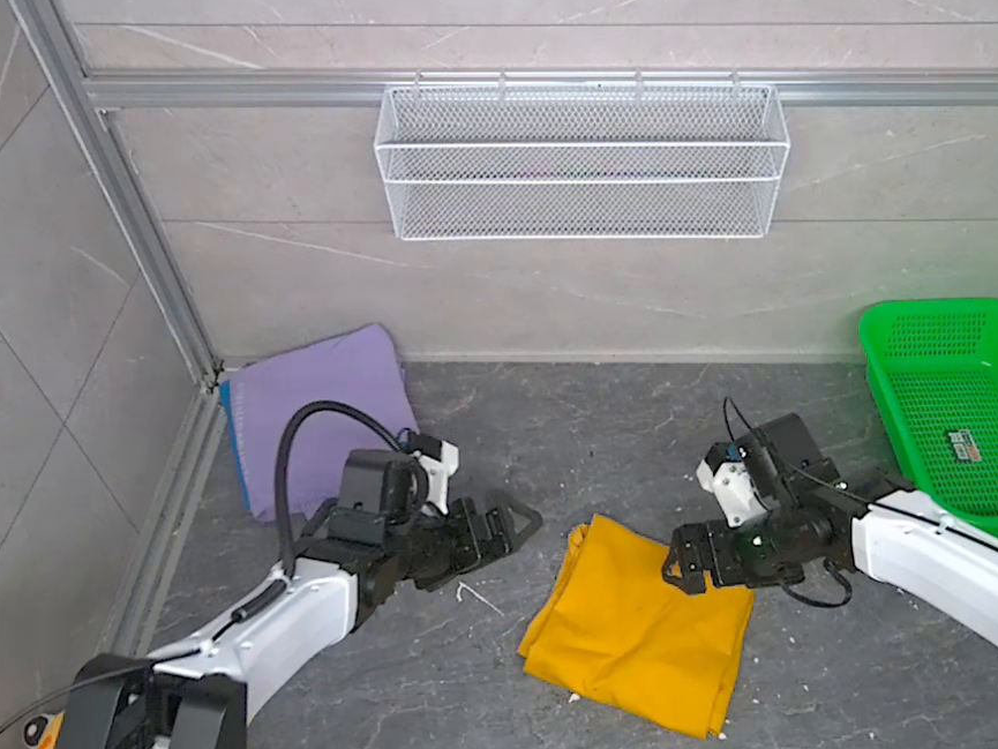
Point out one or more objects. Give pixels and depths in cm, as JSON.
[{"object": "white wire mesh basket", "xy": [440, 179], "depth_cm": 89.8}]
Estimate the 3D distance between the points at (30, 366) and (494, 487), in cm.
53.1
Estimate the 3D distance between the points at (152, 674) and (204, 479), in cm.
67.3
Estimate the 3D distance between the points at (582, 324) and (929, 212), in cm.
48.3
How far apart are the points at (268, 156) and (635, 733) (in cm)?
79.3
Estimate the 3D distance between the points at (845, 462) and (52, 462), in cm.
94.9
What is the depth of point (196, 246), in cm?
111.5
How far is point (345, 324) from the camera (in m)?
1.209
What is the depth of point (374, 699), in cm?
91.1
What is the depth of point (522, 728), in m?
0.889
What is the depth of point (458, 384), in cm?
120.9
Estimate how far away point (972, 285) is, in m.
1.176
